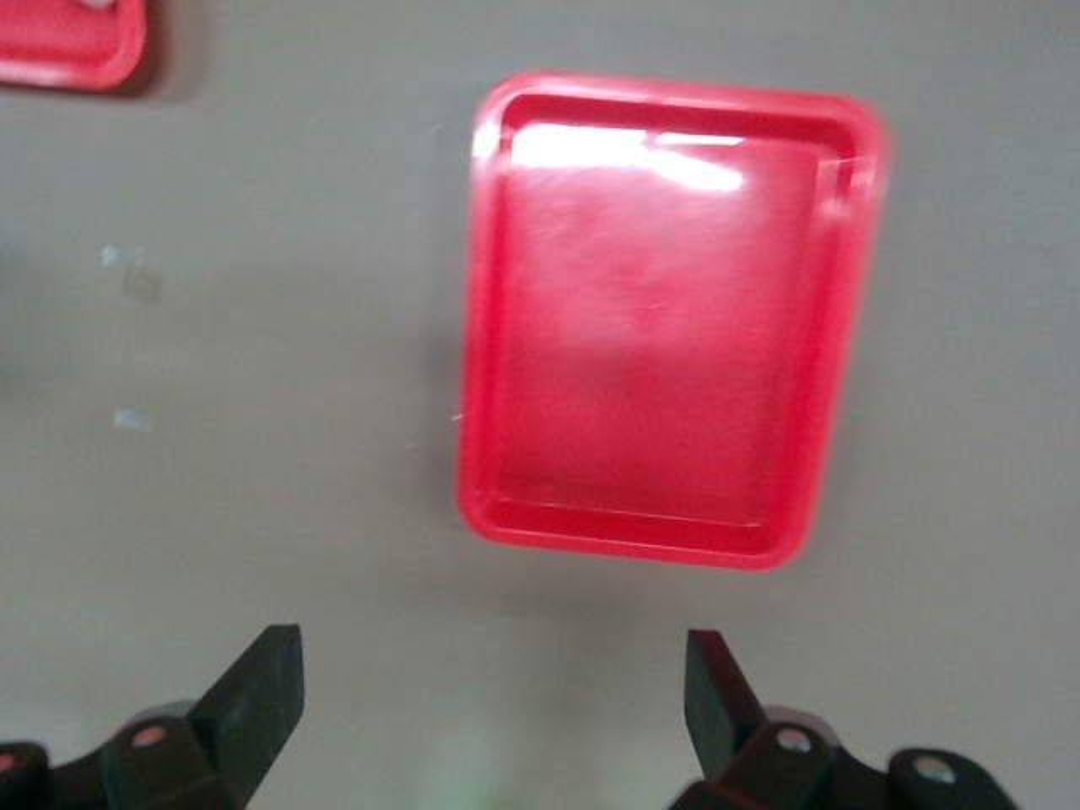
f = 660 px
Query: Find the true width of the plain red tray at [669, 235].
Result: 26.3 cm
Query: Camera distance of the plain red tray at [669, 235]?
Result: 46.1 cm
